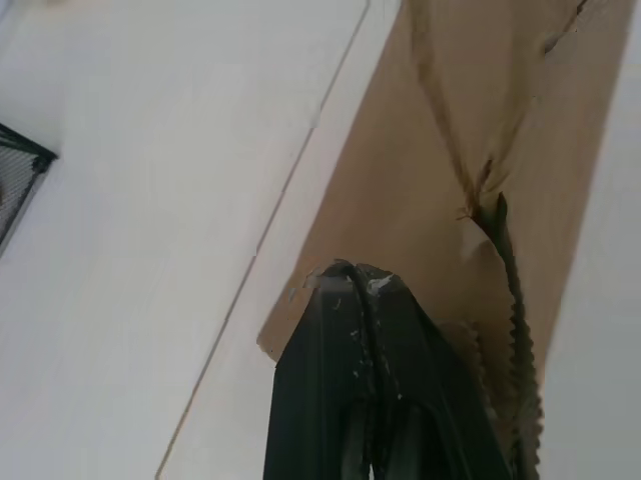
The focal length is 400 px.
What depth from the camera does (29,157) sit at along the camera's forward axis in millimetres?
313

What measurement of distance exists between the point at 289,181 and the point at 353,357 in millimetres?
184

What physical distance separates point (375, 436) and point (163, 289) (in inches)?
8.24

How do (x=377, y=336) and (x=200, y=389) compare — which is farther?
(x=200, y=389)

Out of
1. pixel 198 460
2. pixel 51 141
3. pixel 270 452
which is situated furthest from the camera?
pixel 51 141

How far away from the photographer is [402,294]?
73 mm

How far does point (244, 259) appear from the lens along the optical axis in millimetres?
230

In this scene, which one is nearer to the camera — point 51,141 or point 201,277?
point 201,277

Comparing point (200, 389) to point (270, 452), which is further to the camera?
point (200, 389)

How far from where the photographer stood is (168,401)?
0.720 feet

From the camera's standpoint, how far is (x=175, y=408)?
0.217 metres

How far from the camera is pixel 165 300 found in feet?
0.783

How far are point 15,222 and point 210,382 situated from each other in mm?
217

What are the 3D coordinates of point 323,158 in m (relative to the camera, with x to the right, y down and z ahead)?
(0.002, -0.049, 0.232)

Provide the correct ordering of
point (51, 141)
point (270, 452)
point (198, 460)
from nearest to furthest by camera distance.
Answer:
point (270, 452)
point (198, 460)
point (51, 141)

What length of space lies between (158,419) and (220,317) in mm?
66

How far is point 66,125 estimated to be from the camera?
0.317 metres

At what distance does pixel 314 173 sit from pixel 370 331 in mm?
174

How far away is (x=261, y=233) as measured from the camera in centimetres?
23.1

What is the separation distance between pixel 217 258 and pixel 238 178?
52mm

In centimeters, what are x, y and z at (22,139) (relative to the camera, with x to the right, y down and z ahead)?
(-21.5, -7.5, 28.4)

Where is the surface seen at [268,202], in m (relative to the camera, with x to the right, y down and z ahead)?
(-0.030, -0.024, 0.236)

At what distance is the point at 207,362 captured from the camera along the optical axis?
0.219 metres
